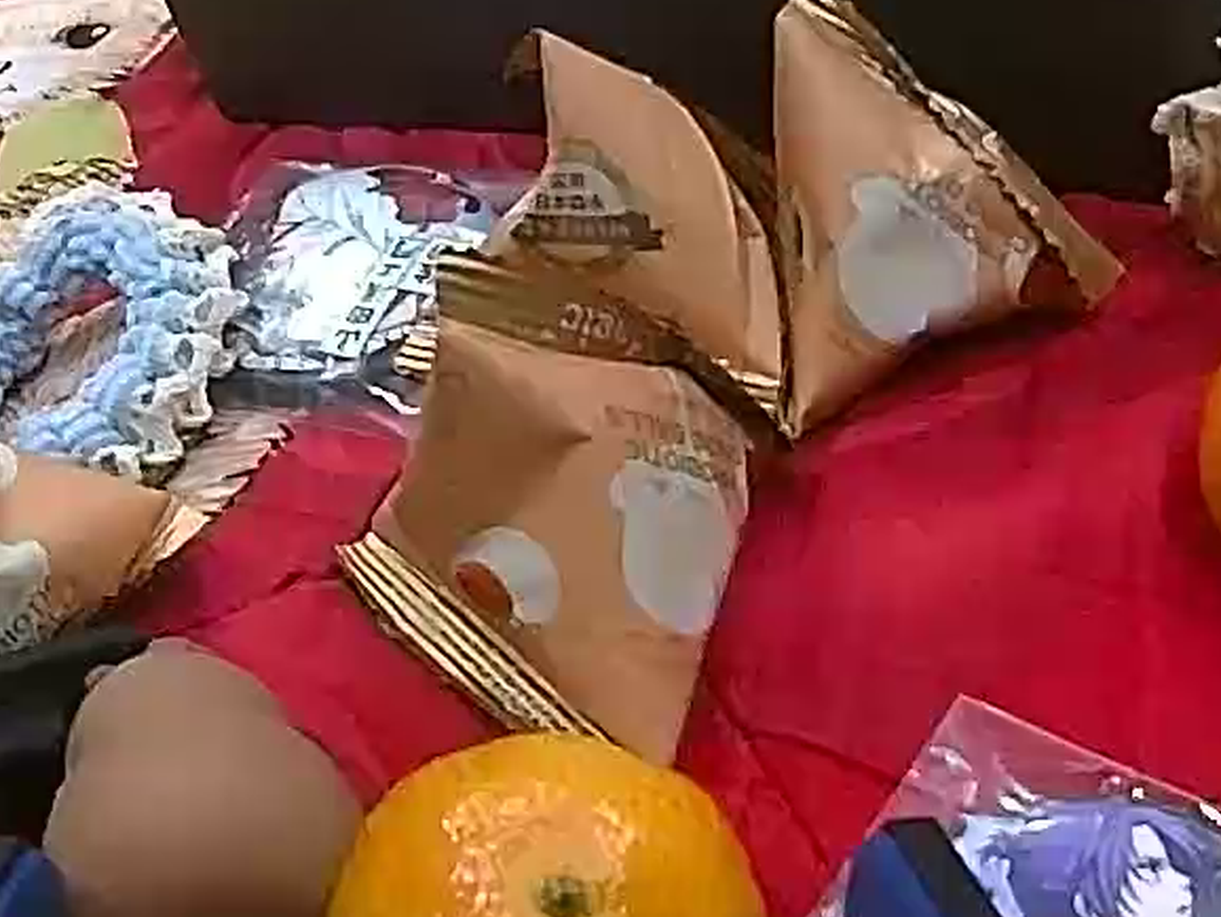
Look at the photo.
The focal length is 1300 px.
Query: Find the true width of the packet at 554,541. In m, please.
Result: 0.038 metres
